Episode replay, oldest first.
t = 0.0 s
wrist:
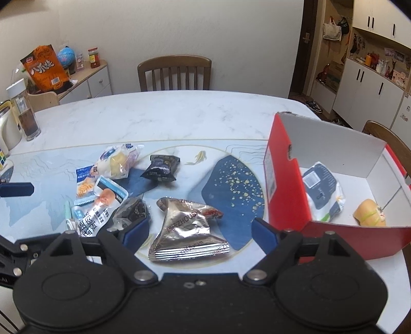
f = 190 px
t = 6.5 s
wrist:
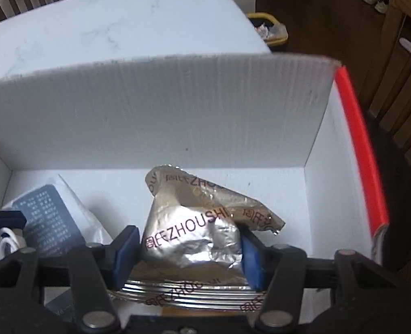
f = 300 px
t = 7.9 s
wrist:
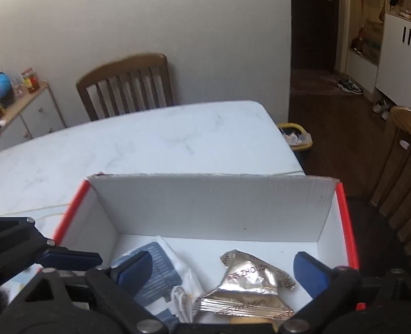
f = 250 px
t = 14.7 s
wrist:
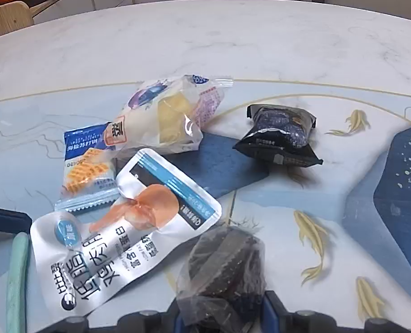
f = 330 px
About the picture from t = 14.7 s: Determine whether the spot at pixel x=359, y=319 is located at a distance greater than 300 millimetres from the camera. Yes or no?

No

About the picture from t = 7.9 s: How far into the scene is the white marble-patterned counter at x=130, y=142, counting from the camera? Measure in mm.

521 millimetres

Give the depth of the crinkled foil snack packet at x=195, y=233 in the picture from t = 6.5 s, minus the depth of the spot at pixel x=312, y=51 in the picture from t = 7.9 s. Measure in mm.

-2390 millimetres

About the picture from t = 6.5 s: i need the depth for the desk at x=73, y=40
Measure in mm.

369 millimetres

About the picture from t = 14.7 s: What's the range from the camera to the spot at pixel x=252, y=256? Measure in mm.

133 millimetres

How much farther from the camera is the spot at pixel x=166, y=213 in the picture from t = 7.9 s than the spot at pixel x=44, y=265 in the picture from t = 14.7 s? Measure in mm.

109 millimetres

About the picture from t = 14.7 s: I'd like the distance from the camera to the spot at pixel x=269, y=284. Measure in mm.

170 millimetres

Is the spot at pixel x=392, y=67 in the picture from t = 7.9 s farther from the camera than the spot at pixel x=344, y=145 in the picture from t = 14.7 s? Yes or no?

Yes

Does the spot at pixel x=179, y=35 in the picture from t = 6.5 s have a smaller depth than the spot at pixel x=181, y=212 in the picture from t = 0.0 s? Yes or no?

No

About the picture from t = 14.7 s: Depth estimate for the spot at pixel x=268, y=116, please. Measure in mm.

221 millimetres

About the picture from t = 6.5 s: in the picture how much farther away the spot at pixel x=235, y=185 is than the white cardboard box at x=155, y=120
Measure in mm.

37 millimetres

